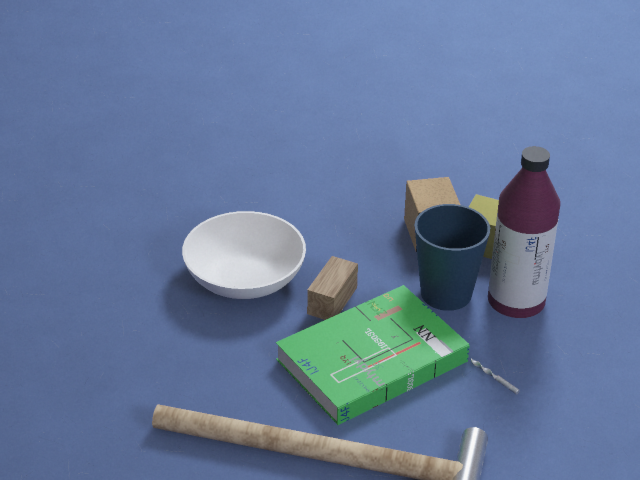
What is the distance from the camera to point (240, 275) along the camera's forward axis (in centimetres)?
160.7

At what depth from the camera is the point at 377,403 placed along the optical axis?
56.87 inches

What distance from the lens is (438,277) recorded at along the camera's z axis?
5.025 ft

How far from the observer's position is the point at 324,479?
136.6cm

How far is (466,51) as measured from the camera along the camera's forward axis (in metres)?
2.023

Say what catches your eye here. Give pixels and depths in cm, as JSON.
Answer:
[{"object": "bottle", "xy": [524, 238], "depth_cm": 148.7}, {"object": "book", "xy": [371, 353], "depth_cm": 147.3}]

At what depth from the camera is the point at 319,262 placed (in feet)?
5.359

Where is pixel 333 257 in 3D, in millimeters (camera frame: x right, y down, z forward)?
(16, 20, 1583)

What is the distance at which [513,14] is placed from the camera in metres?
2.112

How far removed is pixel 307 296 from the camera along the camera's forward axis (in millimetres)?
1543

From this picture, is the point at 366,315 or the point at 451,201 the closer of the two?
the point at 366,315

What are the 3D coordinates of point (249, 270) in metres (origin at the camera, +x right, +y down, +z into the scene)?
(-0.084, 0.036, 1.614)

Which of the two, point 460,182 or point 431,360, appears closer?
point 431,360

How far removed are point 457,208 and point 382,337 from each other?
18.2 cm

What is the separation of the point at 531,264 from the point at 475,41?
0.628 m

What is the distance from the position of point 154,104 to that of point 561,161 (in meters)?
0.567

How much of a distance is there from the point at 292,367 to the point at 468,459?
0.230m

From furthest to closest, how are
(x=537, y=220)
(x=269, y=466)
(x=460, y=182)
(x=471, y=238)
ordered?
1. (x=460, y=182)
2. (x=471, y=238)
3. (x=537, y=220)
4. (x=269, y=466)
